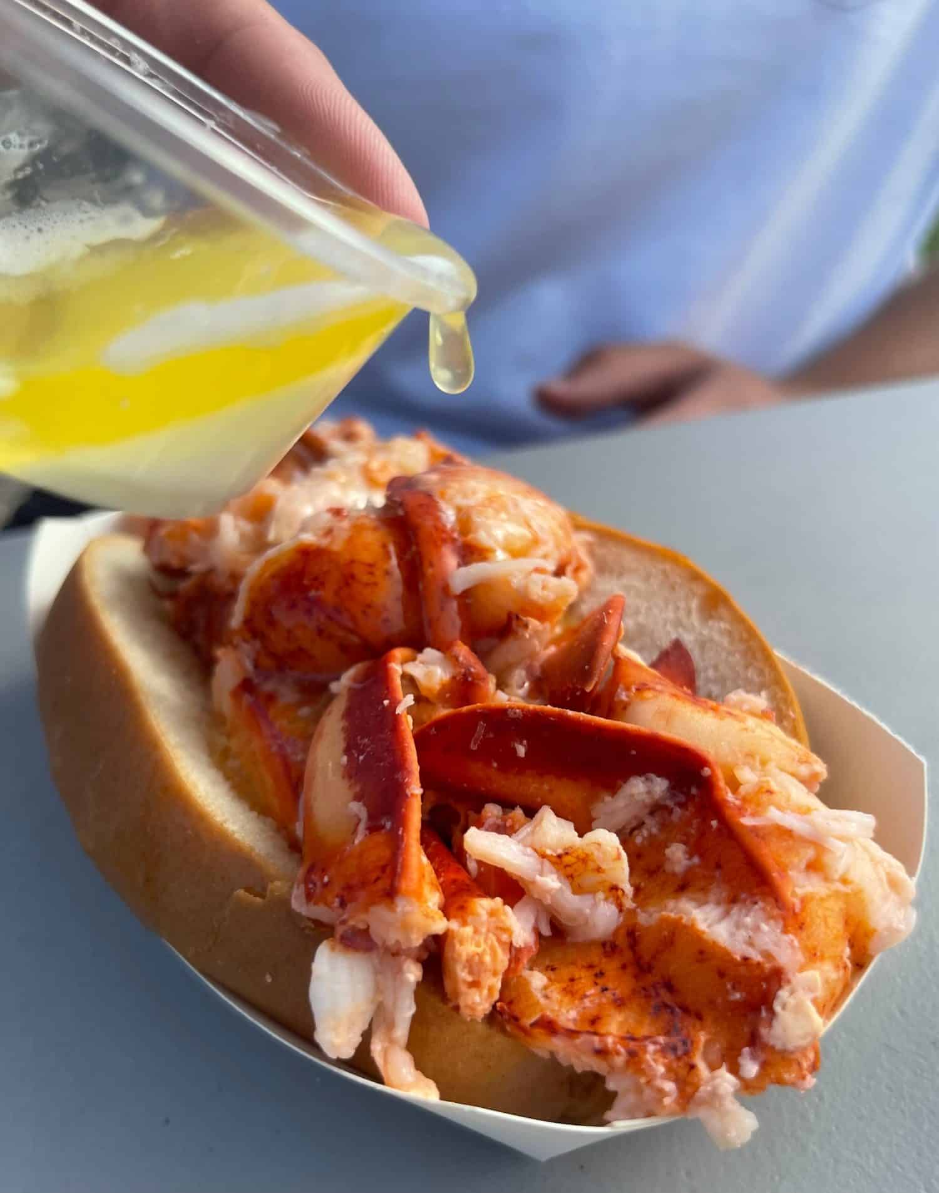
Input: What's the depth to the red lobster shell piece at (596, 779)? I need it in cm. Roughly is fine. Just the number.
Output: 21
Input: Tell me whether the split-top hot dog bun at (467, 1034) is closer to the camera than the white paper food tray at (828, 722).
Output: Yep.
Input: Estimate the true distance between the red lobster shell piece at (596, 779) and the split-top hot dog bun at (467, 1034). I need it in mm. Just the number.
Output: 37
